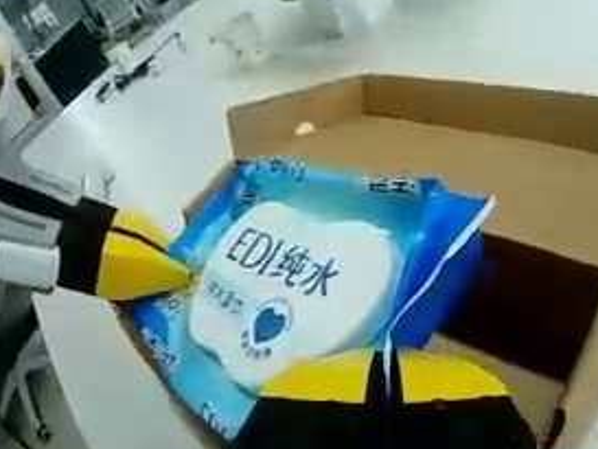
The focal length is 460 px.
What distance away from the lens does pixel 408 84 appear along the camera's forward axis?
1.265 ft

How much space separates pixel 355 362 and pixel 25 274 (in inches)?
5.99

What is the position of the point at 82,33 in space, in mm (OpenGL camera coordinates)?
(-1348, 1059, -2387)

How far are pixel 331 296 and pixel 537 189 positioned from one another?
15.9cm

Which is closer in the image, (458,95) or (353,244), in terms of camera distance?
(353,244)

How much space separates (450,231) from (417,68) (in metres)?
0.431

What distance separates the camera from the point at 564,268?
175 mm

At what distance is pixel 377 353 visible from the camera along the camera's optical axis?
113 millimetres

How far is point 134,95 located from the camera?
1.059m

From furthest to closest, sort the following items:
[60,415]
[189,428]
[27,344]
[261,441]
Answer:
1. [27,344]
2. [60,415]
3. [189,428]
4. [261,441]

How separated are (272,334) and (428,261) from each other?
62mm

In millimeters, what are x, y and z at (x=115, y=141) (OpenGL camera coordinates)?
(-379, 154, -880)

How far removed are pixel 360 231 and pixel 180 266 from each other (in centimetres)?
10.4

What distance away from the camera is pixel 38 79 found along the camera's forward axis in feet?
6.196

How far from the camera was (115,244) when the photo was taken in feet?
0.666

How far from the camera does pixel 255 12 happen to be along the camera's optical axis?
3.470 ft

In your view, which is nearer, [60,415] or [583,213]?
[583,213]

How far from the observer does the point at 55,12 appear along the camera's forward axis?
5.103m

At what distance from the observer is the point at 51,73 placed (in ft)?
7.410

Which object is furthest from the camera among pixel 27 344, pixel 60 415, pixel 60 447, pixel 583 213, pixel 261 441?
pixel 27 344

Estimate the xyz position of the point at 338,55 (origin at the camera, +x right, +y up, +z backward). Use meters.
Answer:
(0.053, 0.240, -0.626)

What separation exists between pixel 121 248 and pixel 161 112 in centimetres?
70.3
